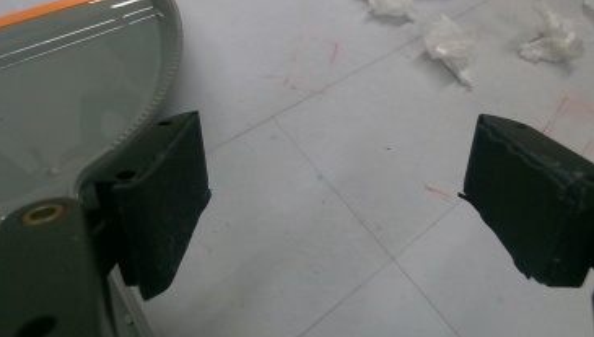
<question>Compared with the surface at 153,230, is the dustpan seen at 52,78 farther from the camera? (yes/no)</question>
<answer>Yes</answer>
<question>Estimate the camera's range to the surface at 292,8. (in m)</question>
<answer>0.231 metres</answer>
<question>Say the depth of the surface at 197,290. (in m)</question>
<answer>0.145 metres</answer>
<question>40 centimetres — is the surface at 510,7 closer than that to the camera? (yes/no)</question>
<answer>Yes</answer>
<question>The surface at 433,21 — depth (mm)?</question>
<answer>228 millimetres</answer>
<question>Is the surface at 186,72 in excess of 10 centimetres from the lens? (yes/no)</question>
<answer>Yes</answer>
